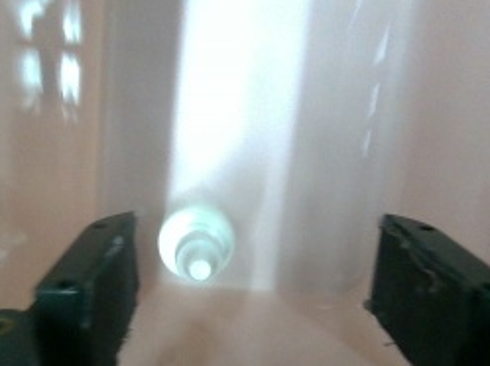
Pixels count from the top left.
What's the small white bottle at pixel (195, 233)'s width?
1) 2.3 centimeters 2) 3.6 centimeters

2) 3.6 centimeters

